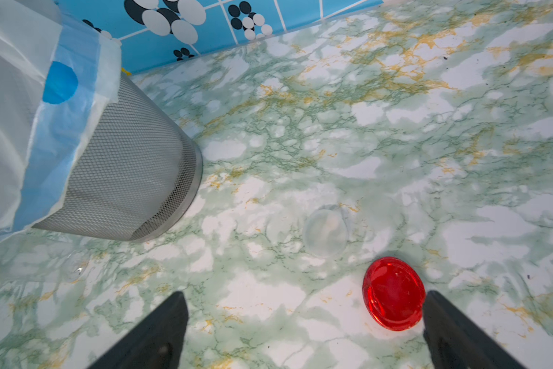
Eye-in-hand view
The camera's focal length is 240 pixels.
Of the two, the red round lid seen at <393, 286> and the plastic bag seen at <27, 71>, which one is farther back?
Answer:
red round lid
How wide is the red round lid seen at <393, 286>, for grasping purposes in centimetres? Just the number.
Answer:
6.1
